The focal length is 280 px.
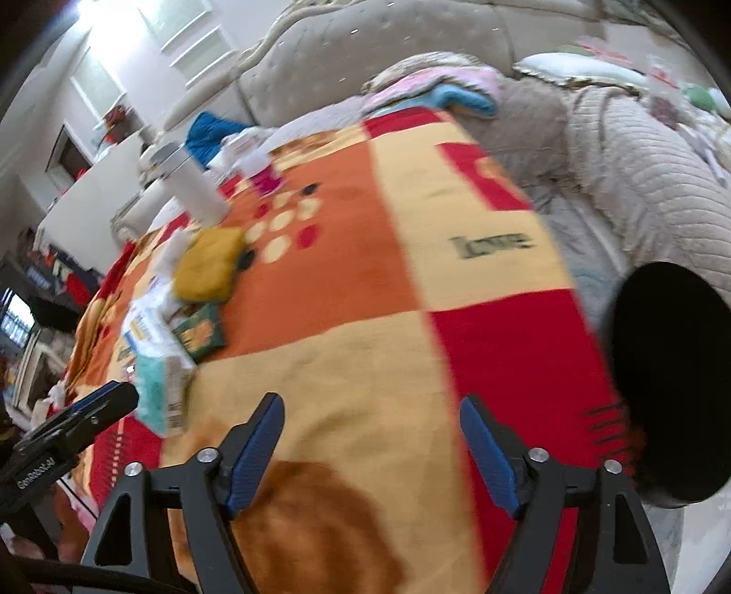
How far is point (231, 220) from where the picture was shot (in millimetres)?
375

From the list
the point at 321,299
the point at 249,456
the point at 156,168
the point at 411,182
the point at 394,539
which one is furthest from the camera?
the point at 156,168

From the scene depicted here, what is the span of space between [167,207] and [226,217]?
1.289m

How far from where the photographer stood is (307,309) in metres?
0.211

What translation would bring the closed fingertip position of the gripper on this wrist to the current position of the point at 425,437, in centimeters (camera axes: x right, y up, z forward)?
(2.8, -1.9, 0.1)

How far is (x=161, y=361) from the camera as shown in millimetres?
178

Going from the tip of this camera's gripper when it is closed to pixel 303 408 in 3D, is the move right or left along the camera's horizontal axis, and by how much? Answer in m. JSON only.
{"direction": "left", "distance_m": 0.041}

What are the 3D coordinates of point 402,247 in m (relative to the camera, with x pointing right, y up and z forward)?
(0.026, 0.059, 0.209)

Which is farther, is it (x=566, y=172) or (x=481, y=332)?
(x=566, y=172)

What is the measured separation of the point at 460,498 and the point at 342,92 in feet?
5.278

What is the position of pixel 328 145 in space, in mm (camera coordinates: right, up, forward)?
(-66, 302, 405)

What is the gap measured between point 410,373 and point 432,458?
0.048m

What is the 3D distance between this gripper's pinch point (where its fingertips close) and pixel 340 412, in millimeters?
33

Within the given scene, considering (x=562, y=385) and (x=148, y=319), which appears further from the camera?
(x=148, y=319)

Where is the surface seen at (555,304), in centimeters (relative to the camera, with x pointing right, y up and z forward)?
(11.7, 1.3, 14.7)

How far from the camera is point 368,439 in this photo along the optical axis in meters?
0.140

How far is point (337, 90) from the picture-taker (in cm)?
107.1

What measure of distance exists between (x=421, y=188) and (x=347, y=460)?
236 millimetres

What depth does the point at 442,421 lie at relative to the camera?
0.132 metres

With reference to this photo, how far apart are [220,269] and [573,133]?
1.116m

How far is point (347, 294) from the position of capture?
0.664ft

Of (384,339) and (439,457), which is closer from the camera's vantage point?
(439,457)

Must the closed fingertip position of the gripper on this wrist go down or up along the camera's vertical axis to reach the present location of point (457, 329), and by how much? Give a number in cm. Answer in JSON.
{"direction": "up", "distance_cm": 3.4}

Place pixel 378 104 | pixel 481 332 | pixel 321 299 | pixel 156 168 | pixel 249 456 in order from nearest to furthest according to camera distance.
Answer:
1. pixel 249 456
2. pixel 481 332
3. pixel 321 299
4. pixel 156 168
5. pixel 378 104

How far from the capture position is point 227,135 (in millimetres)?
1245

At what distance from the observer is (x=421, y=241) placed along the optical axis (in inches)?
8.11

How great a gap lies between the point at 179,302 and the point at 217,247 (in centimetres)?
7.3
